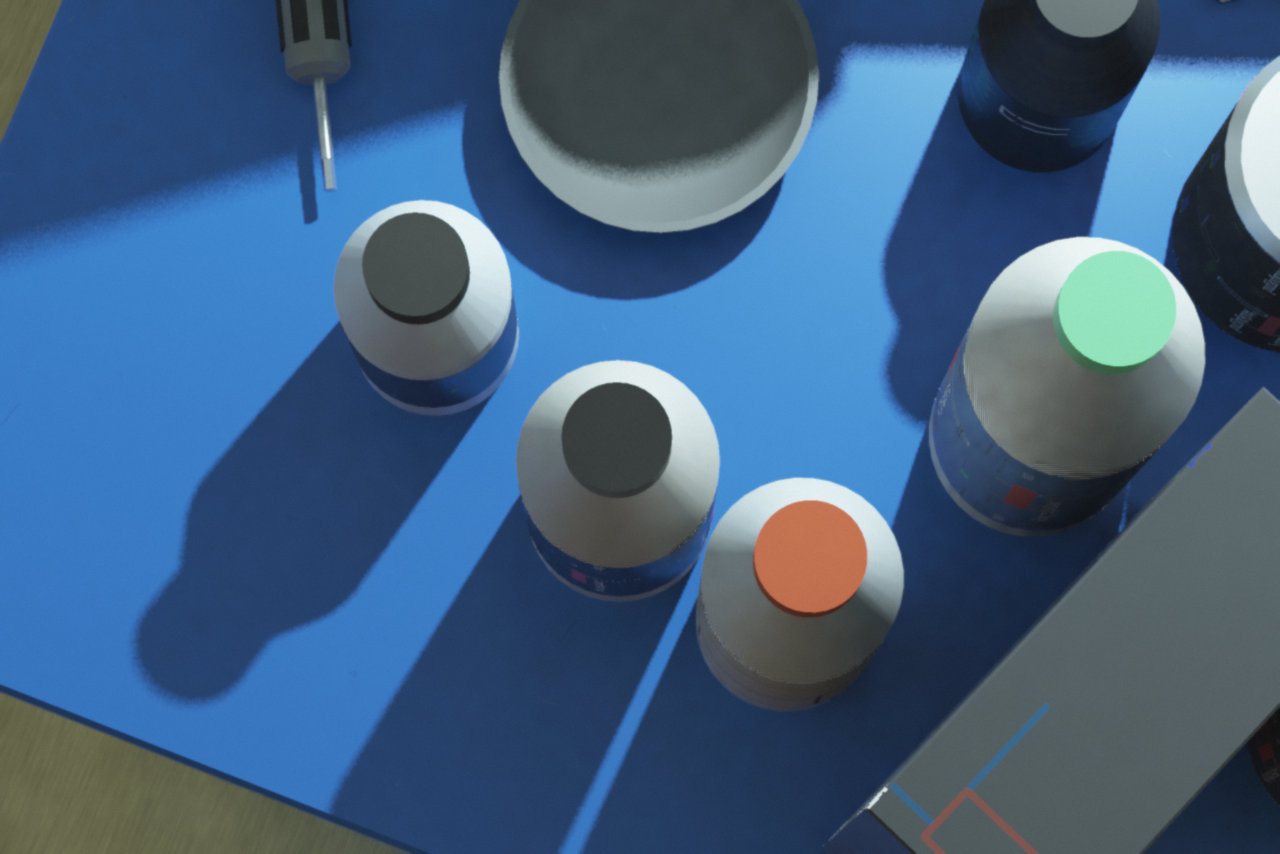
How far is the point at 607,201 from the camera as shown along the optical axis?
3.637 feet

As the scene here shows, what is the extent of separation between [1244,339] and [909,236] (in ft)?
0.356

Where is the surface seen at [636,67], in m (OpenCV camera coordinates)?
(-0.001, -0.113, 1.126)

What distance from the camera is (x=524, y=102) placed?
1.112 meters

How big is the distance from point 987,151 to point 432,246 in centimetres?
20.5

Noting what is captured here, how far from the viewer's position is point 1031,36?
1.030 meters

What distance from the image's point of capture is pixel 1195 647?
0.885 meters

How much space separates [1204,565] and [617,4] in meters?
0.327

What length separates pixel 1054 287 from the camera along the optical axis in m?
0.942

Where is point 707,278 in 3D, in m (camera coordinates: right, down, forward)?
(0.021, -0.046, 1.120)

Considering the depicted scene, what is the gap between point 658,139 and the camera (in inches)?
44.20

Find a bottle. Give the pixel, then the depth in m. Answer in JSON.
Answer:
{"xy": [427, 307], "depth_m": 1.010}

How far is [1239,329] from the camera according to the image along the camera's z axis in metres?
1.100

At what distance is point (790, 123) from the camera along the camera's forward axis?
111.0cm

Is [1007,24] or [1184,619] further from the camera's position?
[1007,24]

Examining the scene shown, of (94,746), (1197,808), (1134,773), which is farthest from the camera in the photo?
(94,746)

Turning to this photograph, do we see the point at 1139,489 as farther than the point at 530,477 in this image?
Yes

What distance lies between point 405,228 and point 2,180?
0.574 feet
